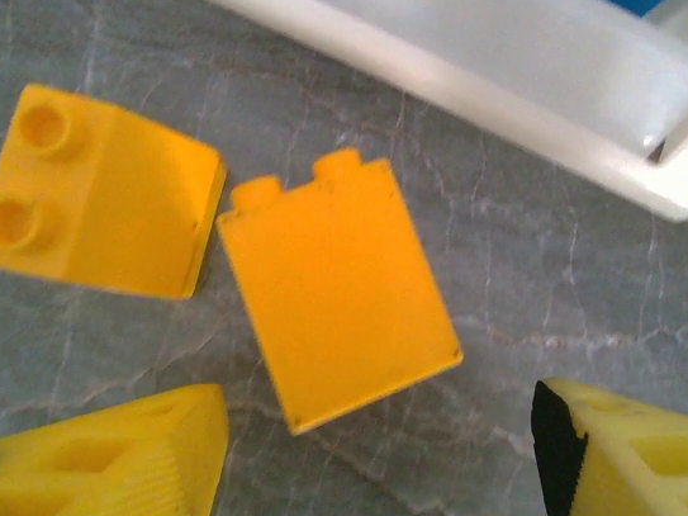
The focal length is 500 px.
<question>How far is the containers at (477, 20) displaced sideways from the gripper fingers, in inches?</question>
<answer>0.7 right</answer>
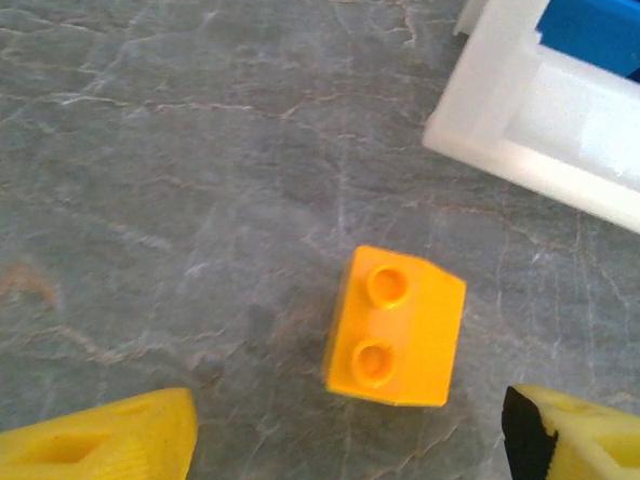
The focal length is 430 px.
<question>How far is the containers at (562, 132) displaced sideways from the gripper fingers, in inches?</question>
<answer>1.9 right</answer>
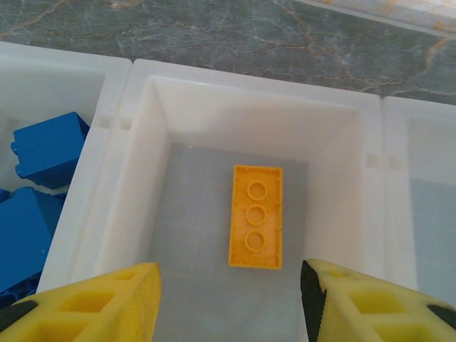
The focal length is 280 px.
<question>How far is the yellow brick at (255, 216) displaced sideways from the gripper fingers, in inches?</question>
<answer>0.6 right</answer>
